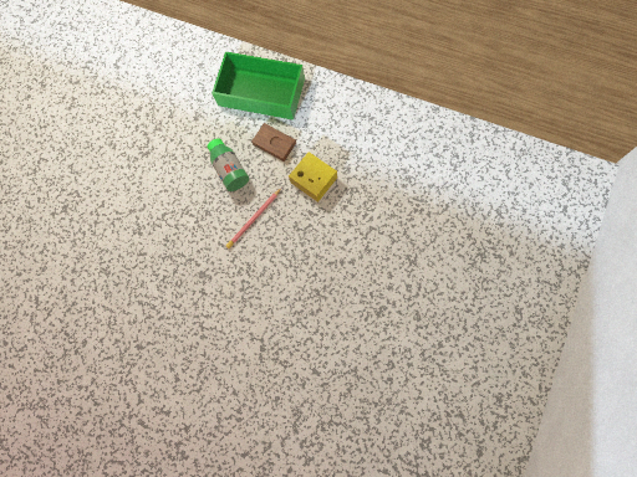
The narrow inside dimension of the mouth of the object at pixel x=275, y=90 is 8.2cm.
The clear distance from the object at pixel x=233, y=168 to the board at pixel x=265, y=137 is 3.8cm.
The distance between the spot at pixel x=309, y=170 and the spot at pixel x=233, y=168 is 13.3cm.
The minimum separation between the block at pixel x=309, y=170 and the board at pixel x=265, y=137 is 3.5cm.
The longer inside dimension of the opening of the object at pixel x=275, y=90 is 14.3cm.
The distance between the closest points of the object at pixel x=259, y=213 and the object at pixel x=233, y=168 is 4.9cm.
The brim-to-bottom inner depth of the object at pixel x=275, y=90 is 4.2cm.
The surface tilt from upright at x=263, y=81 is 90°.
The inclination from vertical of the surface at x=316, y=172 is 89°.
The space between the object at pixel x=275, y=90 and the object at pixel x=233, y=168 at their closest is 7.6cm.
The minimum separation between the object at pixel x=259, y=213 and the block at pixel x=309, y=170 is 1.7cm.
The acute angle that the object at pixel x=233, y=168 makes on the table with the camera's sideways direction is 59°.
